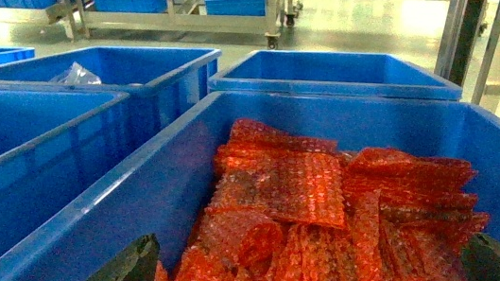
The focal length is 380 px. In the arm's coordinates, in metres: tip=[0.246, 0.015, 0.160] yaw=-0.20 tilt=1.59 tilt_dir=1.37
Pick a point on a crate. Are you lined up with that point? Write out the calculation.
Crate: at (277, 114)
Going straight down, the gripper lands: below the picture
Offset right in the picture: about -0.011 m
Offset up in the picture: about 0.412 m
Picture right, in the arm's axes = (cos(yaw), sin(yaw)) = (cos(-0.20), sin(-0.20)) = (0.980, -0.199)
Picture up, in the arm's axes = (-sin(yaw), cos(yaw)) = (0.199, 0.980)
Move = offset right * picture right + offset up * picture up = -0.011 * (0.980, -0.199) + 0.412 * (0.199, 0.980) = (0.071, 0.406) m
Goal = tip + move = (0.246, 0.015) + (0.071, 0.406) = (0.317, 0.421) m
Distance to move = sqrt(0.071^2 + 0.406^2) = 0.412 m
Lined up (within 0.02 m)? 0.412 >= 0.02, so no
